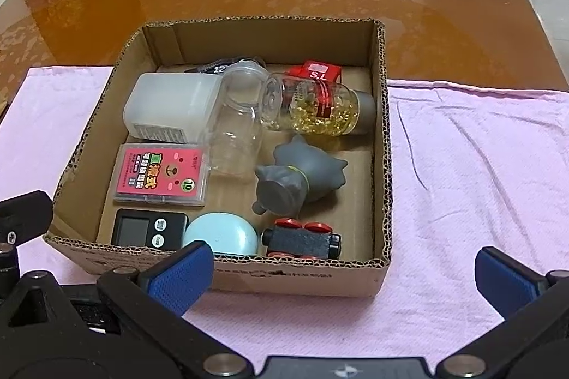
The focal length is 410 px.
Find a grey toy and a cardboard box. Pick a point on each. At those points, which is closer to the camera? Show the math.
Grey toy: at (303, 174), depth ≈ 29.8 cm
Cardboard box: at (358, 211), depth ≈ 33.2 cm
Comparison: 29.8 < 33.2
Closer to the camera: grey toy
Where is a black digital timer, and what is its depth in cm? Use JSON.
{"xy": [136, 228], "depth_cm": 30.6}
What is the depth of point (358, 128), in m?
0.351
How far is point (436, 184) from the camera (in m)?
0.368
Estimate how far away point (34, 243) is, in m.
0.306
